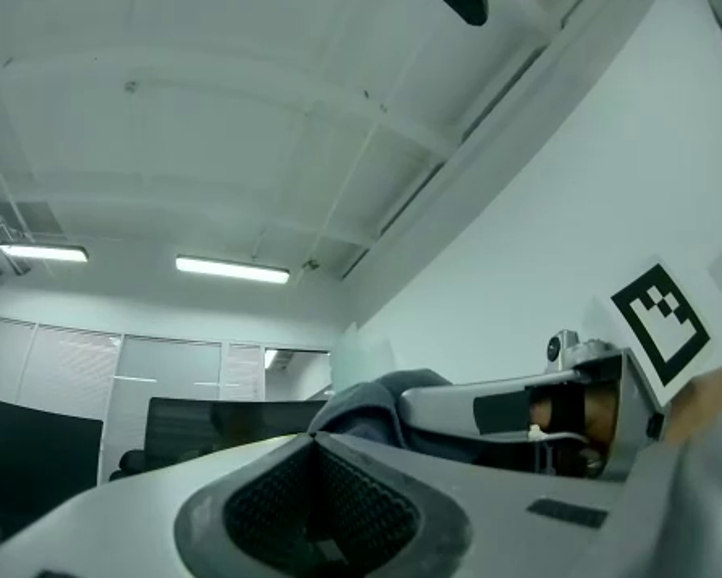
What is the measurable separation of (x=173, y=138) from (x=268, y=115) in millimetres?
930

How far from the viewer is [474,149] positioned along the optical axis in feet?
7.294

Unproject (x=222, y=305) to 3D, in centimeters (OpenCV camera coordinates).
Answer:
(-171.6, 18.8, 270.1)

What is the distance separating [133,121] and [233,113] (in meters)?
0.953

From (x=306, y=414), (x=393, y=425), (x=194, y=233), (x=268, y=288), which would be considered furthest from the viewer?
(x=268, y=288)

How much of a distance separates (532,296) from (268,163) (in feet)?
8.295

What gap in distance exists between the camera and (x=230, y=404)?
18.7cm

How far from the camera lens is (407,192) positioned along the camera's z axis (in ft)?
9.506

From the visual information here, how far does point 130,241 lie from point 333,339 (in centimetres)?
315.7

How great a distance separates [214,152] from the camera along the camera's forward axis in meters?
1.964

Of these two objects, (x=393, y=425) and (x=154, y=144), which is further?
(x=154, y=144)

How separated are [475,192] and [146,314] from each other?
12.242 ft

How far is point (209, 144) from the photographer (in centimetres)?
187.9

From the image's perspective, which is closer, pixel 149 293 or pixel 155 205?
pixel 155 205

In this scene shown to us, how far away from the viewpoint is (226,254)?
3039mm

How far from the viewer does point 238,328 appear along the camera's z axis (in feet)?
8.736

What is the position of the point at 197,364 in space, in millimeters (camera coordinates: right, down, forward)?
(-1752, 805, 2174)

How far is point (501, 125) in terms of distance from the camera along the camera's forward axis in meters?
1.997

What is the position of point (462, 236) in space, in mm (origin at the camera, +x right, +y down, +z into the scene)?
(866, -448, 2067)

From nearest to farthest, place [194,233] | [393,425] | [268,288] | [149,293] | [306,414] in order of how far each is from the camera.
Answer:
[393,425], [306,414], [149,293], [194,233], [268,288]

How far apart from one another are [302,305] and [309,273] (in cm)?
63.3

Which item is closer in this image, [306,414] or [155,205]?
[306,414]

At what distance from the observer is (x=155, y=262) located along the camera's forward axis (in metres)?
2.483
